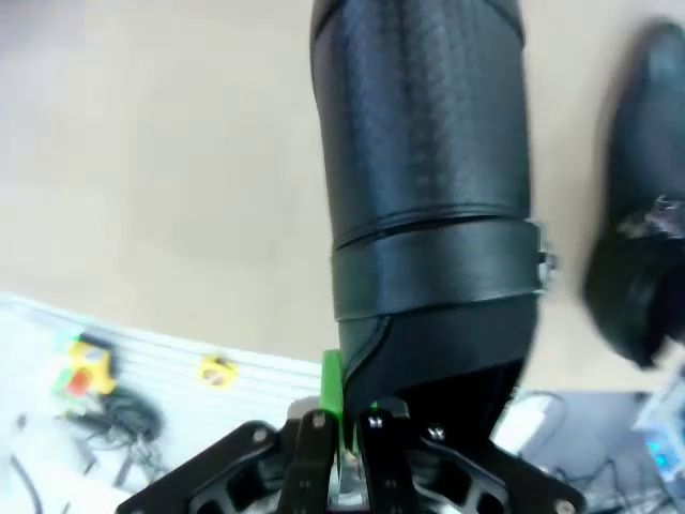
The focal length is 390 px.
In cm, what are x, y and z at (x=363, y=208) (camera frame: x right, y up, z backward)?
(0.5, 1.5, -10.2)

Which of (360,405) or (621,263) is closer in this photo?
(360,405)

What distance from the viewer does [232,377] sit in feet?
1.856

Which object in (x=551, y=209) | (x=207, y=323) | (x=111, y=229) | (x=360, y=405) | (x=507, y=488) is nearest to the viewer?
(x=507, y=488)

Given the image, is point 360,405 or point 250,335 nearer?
point 360,405

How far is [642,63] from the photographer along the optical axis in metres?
0.203

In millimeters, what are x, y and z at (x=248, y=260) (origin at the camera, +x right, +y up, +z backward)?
(-80, 2, -320)

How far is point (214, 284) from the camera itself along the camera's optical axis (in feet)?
1.094

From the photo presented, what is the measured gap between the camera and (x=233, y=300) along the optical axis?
0.341 m

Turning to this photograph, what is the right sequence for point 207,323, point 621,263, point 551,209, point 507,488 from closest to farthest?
point 507,488
point 621,263
point 551,209
point 207,323

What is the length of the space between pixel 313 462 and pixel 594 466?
2.881 metres

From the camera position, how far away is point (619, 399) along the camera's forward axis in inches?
65.97

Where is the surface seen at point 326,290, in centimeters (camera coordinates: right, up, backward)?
(-1.4, -2.3, -33.1)

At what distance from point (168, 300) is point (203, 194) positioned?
12.0cm

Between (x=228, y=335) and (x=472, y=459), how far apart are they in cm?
31.5

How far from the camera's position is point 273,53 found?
0.236 m

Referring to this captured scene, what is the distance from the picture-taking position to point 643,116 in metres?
0.205

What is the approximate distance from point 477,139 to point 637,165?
8.61 inches

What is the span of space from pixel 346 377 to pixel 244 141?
21.3 cm

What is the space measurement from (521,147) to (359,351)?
74 mm

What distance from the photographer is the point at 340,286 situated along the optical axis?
4.37 inches

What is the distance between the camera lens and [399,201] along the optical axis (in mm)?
96

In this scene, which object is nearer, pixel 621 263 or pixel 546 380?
pixel 621 263
